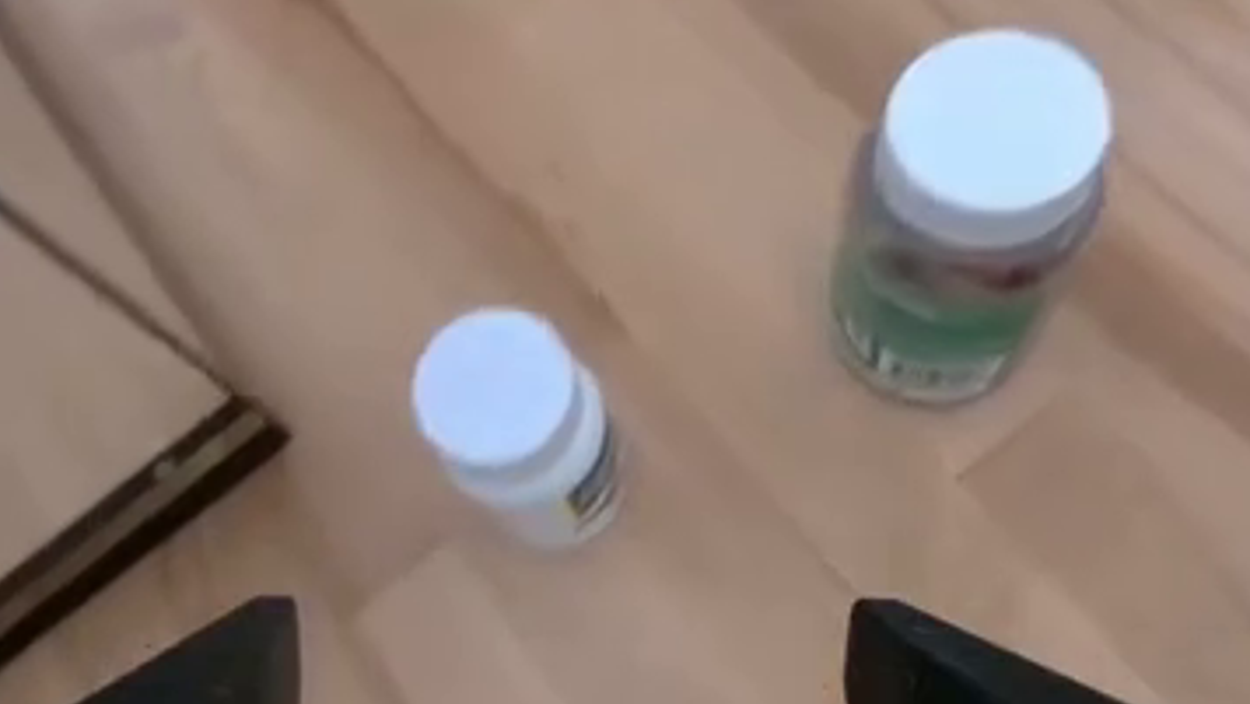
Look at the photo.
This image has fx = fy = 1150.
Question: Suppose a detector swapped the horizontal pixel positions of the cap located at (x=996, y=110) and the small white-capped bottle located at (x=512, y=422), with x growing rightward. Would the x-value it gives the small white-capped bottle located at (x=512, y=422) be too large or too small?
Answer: Too large.

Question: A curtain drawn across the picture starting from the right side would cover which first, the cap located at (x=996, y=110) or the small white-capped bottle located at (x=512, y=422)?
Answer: The cap.

